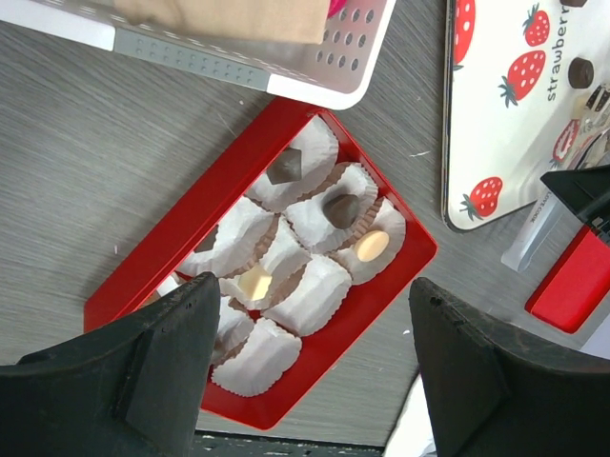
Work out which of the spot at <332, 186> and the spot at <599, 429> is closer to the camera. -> The spot at <599, 429> is in front.
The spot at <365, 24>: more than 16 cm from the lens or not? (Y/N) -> Y
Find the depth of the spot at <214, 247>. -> Roughly 34.2 cm.
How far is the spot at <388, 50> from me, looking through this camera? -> Looks like 34.6 cm.
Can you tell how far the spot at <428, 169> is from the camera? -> It's roughly 42.3 cm from the lens.
